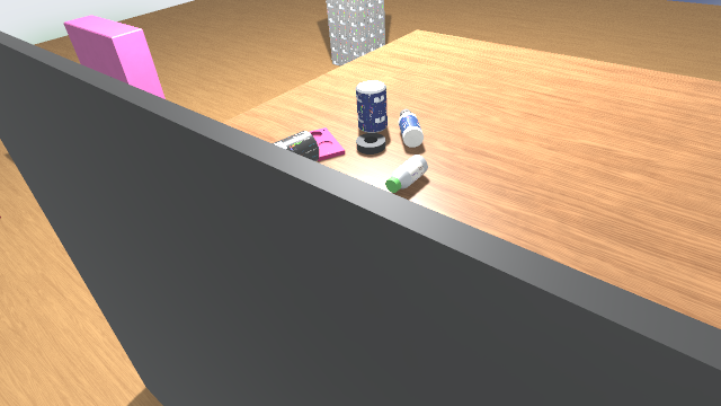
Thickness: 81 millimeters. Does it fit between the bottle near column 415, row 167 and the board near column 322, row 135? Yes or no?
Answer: Yes
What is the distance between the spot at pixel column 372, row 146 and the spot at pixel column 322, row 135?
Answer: Approx. 144 millimeters
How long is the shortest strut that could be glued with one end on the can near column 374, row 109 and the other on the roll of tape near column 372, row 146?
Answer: Approx. 30 millimeters
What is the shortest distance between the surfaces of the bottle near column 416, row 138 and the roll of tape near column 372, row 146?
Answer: Approx. 40 millimeters
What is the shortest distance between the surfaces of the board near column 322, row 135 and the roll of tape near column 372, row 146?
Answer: Approx. 32 millimeters
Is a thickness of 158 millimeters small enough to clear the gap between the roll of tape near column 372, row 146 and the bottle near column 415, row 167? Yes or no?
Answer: No
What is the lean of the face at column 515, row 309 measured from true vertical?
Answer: Approx. 0 deg
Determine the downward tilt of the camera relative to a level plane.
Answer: Approx. 36 deg
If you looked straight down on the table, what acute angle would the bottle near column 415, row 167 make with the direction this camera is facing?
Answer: Approx. 42 deg
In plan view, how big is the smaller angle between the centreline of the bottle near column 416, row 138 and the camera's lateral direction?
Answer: Approx. 86 deg
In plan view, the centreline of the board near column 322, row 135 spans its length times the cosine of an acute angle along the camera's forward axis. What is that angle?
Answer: Approx. 21 deg
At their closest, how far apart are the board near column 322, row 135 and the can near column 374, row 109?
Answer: Approx. 75 millimeters
